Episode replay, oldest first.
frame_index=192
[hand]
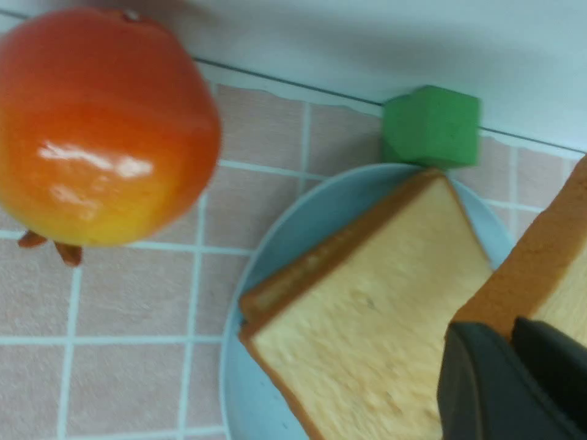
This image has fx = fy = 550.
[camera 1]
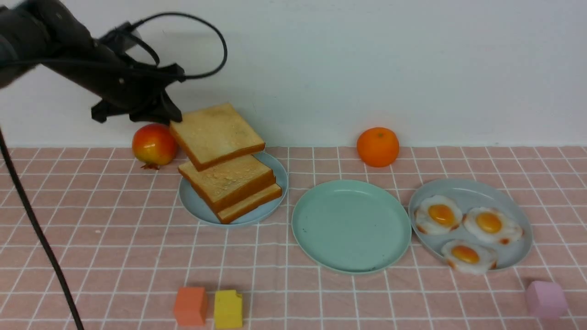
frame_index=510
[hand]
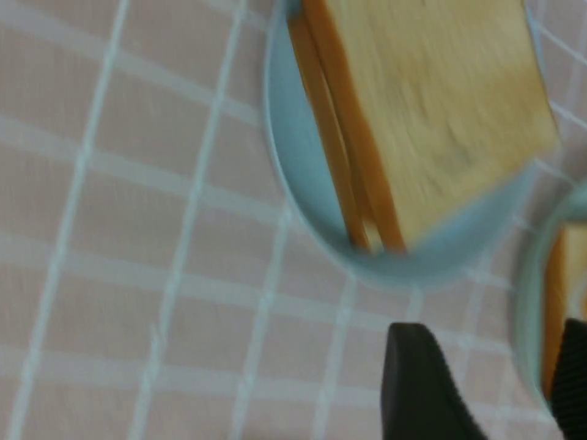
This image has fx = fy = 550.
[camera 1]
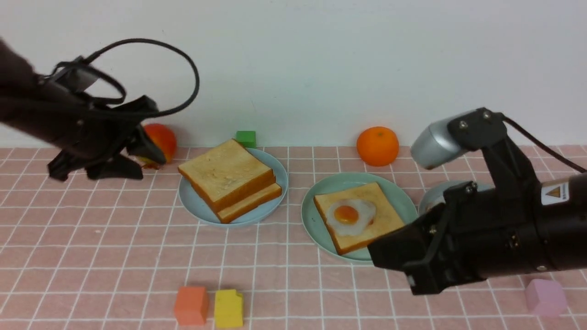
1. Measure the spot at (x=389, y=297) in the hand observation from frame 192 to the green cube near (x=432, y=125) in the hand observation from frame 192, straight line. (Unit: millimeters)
87
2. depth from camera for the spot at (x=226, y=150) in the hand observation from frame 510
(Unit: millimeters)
267
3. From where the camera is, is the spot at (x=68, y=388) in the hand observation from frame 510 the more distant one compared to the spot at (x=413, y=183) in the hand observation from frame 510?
no
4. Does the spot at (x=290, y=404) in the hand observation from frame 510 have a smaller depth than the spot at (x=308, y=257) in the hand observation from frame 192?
no
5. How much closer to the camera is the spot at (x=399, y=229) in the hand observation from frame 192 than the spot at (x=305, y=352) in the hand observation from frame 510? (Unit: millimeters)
63
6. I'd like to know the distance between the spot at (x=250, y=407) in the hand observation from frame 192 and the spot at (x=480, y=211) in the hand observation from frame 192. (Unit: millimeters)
165
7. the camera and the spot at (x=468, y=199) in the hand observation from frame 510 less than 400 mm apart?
yes
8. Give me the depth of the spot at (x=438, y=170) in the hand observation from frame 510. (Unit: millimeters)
276
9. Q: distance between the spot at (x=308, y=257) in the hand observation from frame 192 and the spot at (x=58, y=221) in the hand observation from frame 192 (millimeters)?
109
